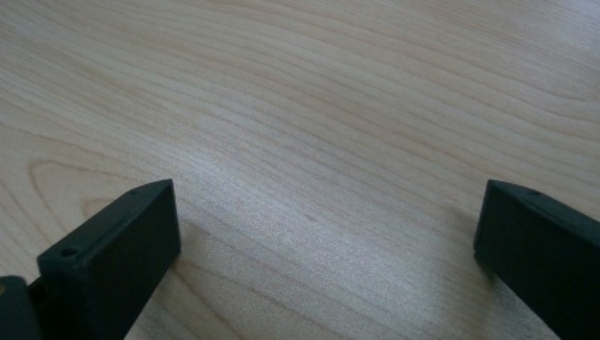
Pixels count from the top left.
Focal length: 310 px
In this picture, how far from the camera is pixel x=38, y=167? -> 10.9 cm
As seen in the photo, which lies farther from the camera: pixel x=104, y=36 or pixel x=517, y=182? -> pixel x=104, y=36
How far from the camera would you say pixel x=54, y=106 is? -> 12.1 cm
